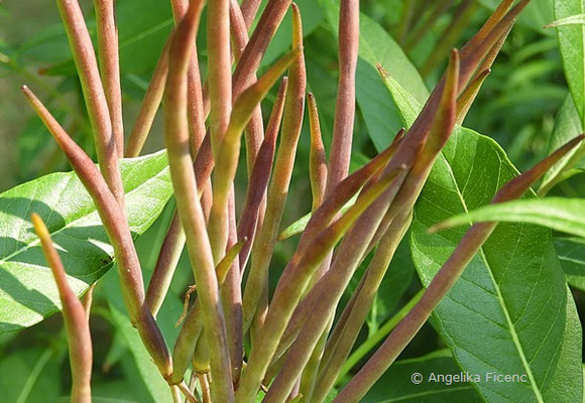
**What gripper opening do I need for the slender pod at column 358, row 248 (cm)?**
0.6

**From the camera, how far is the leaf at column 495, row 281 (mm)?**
387

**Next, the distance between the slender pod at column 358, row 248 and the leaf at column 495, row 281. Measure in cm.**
9.4

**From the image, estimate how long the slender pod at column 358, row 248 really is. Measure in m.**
0.097

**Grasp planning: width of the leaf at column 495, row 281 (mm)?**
41

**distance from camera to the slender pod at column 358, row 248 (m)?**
0.307

